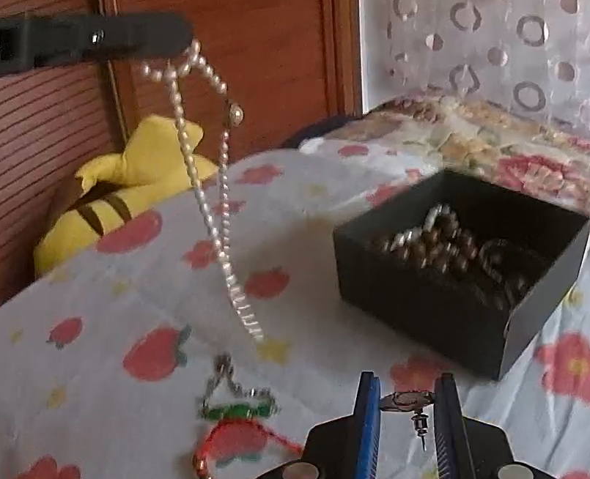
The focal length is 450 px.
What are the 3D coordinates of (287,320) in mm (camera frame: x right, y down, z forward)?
(-6, 54, 305)

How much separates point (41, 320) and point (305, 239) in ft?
0.82

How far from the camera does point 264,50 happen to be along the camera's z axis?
114.1 cm

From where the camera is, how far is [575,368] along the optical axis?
0.22 meters

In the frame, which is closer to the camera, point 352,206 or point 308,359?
point 308,359

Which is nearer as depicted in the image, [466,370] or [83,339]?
[466,370]

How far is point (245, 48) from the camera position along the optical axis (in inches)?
42.91

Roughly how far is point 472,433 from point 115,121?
98.0 centimetres

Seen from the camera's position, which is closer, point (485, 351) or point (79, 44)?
point (79, 44)

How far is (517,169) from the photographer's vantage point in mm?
1034

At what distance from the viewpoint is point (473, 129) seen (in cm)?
121.8

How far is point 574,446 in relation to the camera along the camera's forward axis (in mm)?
181

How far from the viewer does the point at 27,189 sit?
79.2 centimetres

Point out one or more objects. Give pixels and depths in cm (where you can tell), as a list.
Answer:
- pearl necklace (204,164)
- small earring (410,406)
- black box (446,288): 22.3 cm

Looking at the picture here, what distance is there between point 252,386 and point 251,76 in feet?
3.34

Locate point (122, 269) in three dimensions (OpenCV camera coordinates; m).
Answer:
(-0.161, 0.025, 0.396)

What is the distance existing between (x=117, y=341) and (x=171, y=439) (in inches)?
4.18

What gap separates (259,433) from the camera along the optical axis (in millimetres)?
231
